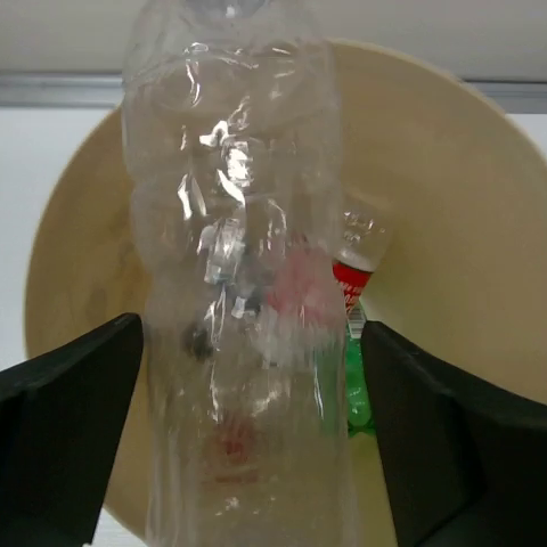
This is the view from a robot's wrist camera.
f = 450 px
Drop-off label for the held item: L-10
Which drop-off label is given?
The drop-off label given is L-10.
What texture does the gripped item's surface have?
shiny with molded ridges
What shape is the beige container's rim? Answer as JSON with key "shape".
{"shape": "round"}
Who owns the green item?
I can't tell from the photo who owns it.
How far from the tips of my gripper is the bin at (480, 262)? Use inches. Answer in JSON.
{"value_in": 6.1}
